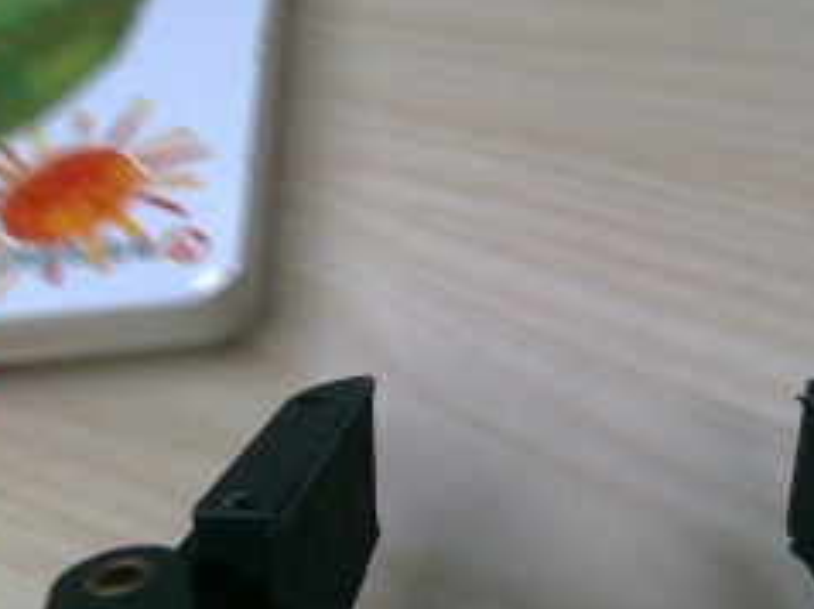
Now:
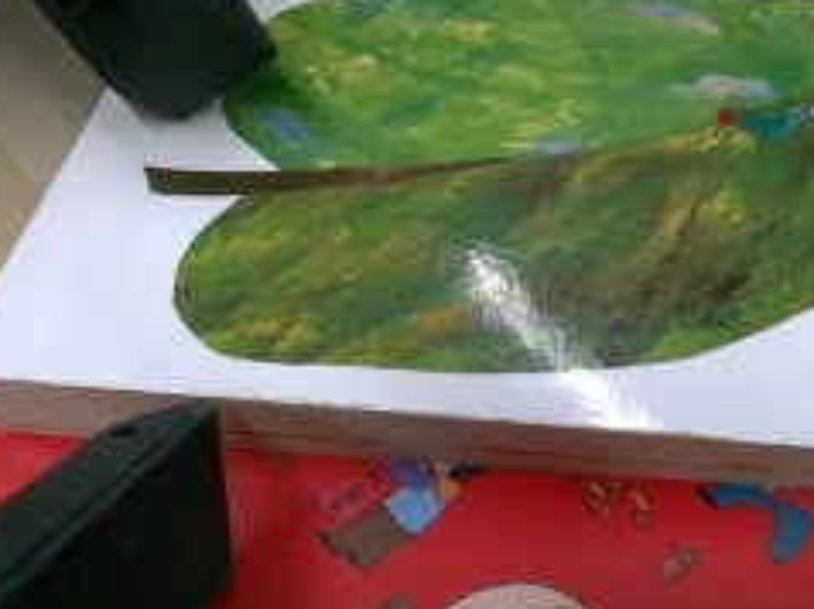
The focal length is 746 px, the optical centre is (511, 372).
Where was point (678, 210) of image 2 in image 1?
out of view
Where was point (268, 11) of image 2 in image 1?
out of view
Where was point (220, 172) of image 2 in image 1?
out of view
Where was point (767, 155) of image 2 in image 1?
moved
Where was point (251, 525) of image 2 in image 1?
out of view
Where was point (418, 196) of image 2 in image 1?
out of view
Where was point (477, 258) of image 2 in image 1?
out of view
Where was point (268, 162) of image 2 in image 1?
out of view
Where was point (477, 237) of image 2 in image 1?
out of view
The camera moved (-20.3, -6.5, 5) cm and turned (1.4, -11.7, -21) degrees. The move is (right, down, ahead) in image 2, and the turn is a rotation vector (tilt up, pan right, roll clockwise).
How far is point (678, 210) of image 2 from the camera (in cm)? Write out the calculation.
Same point in image 1: out of view, so can't triangulate
Depth ≈ 9.8 cm
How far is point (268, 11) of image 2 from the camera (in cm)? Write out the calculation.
Same point in image 1: out of view, so can't triangulate
Depth ≈ 12.5 cm
